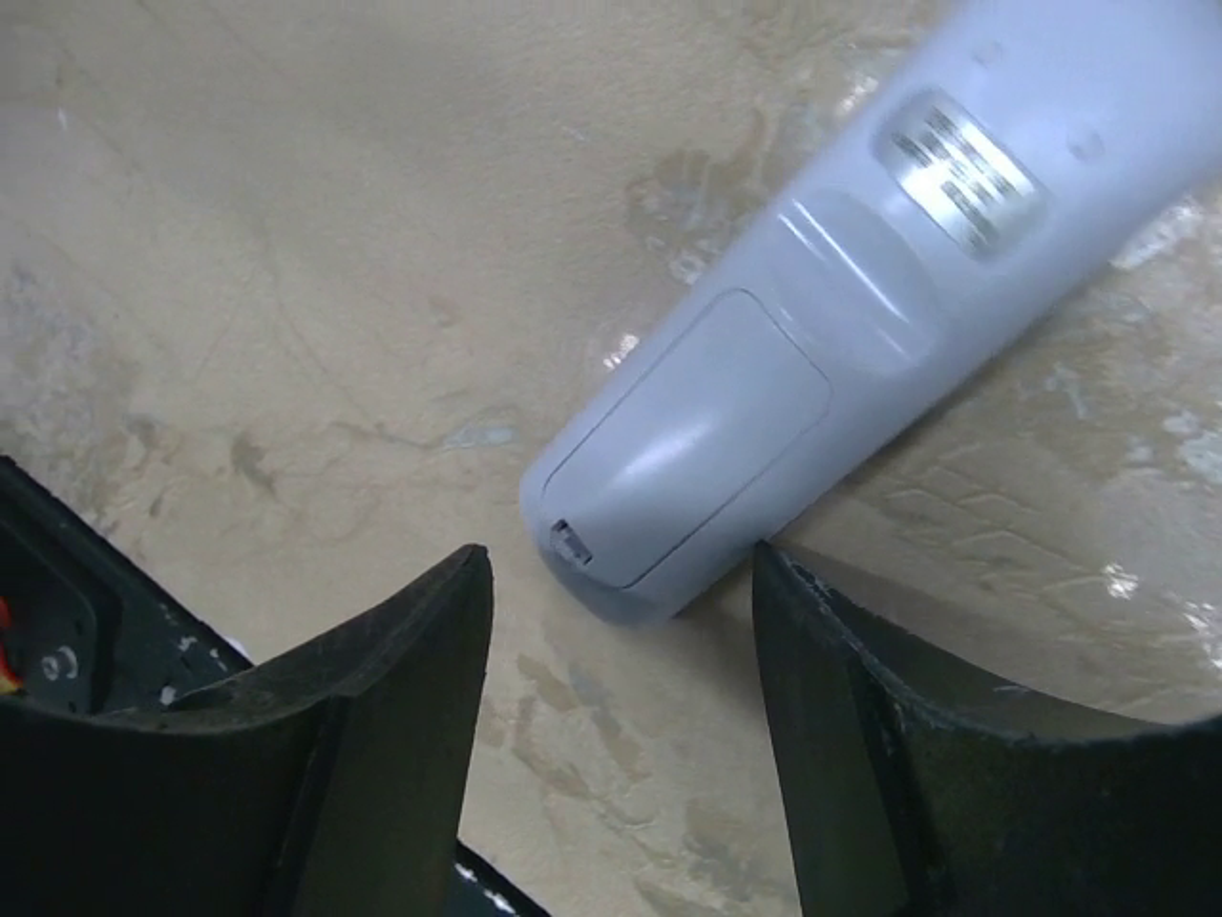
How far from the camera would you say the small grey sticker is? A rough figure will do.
11 cm

